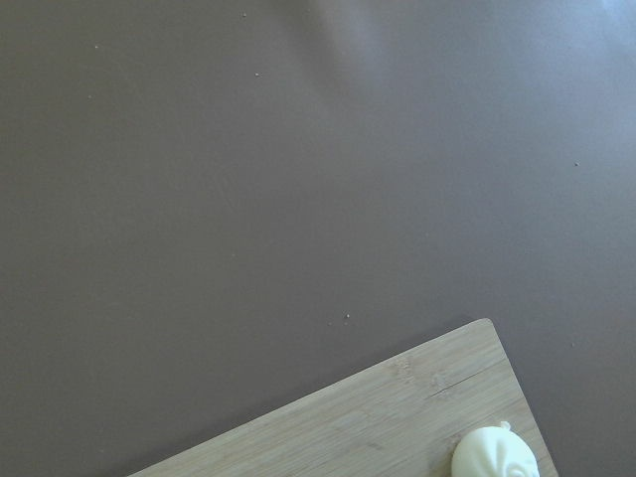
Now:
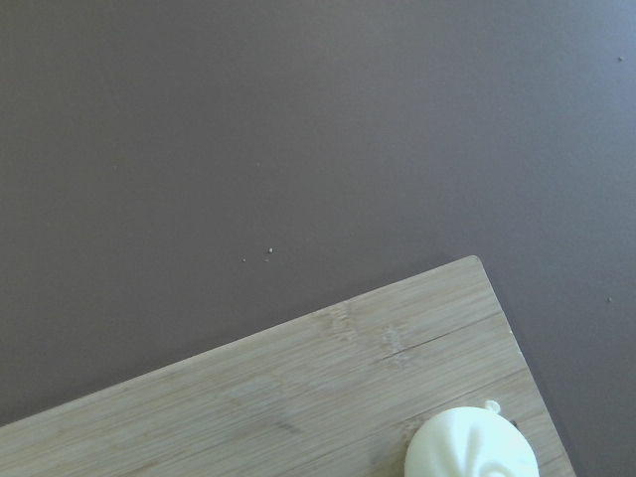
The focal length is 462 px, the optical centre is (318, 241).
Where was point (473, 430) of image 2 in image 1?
[499, 443]
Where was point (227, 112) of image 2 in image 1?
[311, 212]
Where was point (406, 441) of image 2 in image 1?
[451, 451]
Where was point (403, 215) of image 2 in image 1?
[437, 288]
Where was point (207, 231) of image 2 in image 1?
[304, 303]
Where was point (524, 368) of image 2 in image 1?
[522, 397]
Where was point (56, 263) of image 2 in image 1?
[199, 332]
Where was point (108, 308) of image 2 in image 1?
[240, 364]
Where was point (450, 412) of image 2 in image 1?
[482, 431]
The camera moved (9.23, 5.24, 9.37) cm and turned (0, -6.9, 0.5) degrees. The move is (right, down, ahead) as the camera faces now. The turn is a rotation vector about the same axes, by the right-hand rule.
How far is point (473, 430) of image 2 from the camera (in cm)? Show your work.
Match in image 1: (499, 443)
Lens distortion: small
With the camera's turn undone = (499, 443) rotated by (0, 6.9, -0.5) degrees = (569, 453)
Parallax in x = 569 − 473 = 96 px
Pixels from centre = 569 − 318 = 251 px
Depth = (focal length × move right − pixels from centre × move ahead) / parallax = (462 × 9.23 − 251 × 9.37) / 96 = (4264.26 − 2351.87) / 96 = 1912.39 / 96 = 19.9 cm
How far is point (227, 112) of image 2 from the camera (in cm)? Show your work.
Match in image 1: (311, 212)
Lens distortion: small
With the camera's turn undone = (311, 212) rotated by (0, 6.9, -0.5) degrees = (367, 212)
Parallax in x = 367 − 227 = 140 px
Pixels from centre = 367 − 318 = 49 px
Depth = (focal length × move right − pixels from centre × move ahead) / parallax = (462 × 9.23 − 49 × 9.37) / 140 = (4264.26 − 459.13) / 140 = 3805.13 / 140 = 27.2 cm
